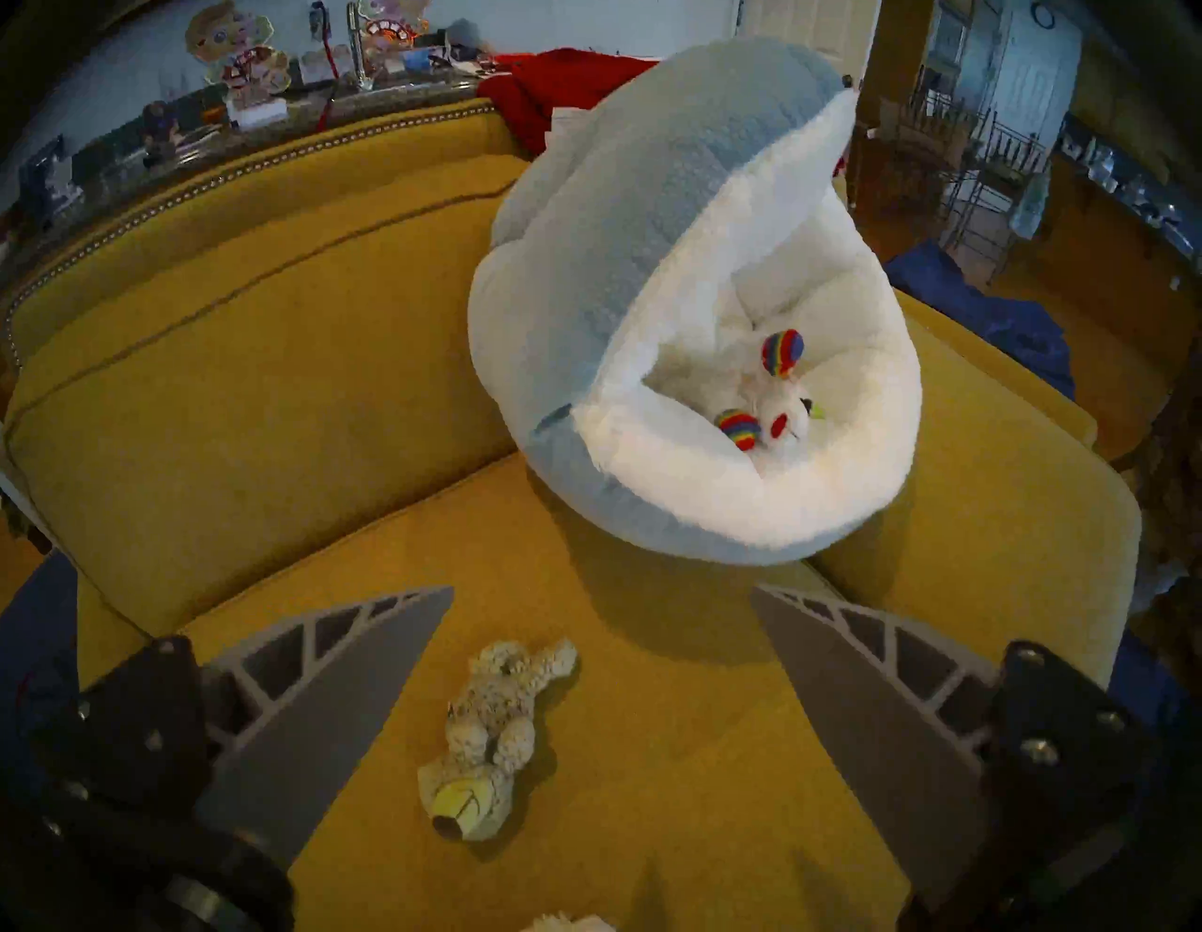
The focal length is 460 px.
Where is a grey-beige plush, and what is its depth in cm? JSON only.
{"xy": [494, 735], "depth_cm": 27.4}
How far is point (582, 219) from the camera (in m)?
0.21
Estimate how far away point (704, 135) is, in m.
0.20
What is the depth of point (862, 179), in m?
2.85
